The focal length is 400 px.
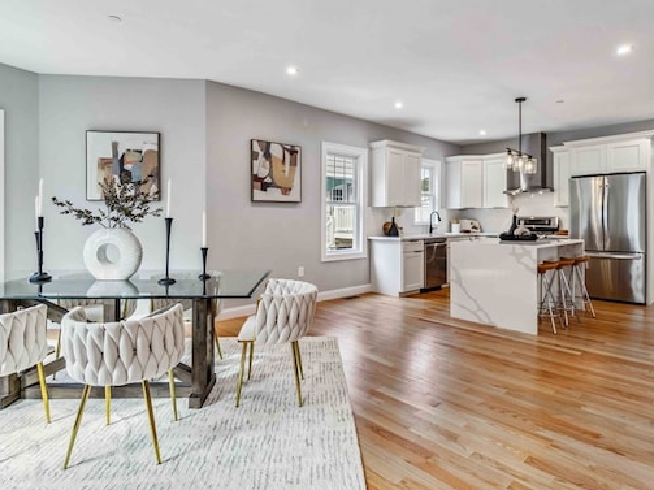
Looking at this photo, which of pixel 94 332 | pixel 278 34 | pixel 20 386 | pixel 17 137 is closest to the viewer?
pixel 94 332

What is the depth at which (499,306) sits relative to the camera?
4.30m

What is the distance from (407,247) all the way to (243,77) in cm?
328

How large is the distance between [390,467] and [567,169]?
6.14m

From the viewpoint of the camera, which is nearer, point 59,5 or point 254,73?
point 59,5

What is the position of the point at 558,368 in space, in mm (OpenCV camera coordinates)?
(1793, 954, 3156)

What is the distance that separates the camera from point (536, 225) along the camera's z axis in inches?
275

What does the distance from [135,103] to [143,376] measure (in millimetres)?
3320

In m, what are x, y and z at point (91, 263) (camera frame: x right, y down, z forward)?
(-1.52, 0.12, 2.61)

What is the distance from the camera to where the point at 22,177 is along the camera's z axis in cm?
399

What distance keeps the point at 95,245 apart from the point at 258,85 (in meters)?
2.70

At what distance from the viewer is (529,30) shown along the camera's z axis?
10.2 feet

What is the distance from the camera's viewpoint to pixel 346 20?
2959 mm

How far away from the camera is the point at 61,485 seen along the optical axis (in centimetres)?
176

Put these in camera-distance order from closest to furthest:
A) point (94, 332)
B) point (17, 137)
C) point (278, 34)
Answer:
point (94, 332)
point (278, 34)
point (17, 137)

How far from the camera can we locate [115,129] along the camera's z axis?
164 inches

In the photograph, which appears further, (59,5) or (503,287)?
(503,287)

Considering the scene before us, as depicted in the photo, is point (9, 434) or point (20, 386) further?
point (20, 386)

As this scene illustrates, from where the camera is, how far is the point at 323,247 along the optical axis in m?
5.54

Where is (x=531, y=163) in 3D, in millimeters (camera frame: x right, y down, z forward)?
(2383, -959, 4691)

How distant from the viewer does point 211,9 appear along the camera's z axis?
282 cm

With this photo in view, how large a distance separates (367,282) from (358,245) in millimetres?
609

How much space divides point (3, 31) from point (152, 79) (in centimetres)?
129
